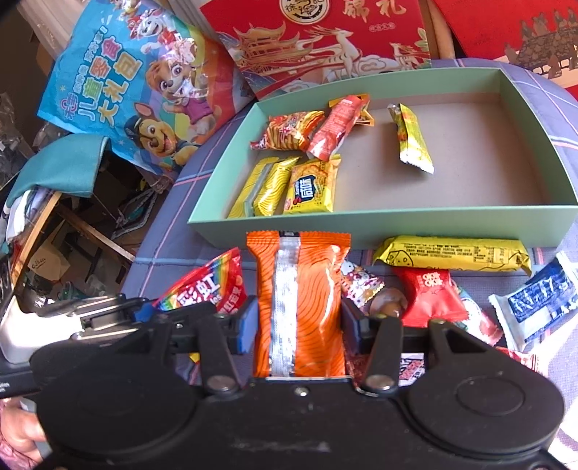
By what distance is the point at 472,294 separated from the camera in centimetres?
17.6

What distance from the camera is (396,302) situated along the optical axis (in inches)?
7.70

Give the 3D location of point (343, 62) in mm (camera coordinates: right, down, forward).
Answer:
(84, -276, 362)

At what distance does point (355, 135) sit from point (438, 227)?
0.657ft

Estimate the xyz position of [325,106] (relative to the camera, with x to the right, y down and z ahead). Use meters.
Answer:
(0.054, -0.194, 0.373)

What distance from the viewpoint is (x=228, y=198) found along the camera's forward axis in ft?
1.157

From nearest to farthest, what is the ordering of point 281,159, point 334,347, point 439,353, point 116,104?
point 439,353
point 334,347
point 281,159
point 116,104

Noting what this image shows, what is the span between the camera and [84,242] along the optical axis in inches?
64.01

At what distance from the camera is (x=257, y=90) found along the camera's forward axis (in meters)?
0.452

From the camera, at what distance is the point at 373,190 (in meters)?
0.273

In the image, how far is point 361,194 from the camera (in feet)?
0.912

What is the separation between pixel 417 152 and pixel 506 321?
0.598 ft

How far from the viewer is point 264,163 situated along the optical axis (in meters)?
0.366

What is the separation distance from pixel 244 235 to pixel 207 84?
38.0cm

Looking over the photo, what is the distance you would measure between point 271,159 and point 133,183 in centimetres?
99.3

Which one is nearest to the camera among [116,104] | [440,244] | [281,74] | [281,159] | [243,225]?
[440,244]

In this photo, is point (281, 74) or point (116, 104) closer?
point (281, 74)

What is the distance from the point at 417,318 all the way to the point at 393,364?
0.127 meters

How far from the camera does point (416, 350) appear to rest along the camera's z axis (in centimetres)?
8.2

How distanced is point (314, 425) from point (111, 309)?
7.86 inches

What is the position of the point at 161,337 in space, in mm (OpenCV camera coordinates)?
(-42, 33, 77)

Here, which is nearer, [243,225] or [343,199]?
[243,225]

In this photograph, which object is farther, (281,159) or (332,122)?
(281,159)
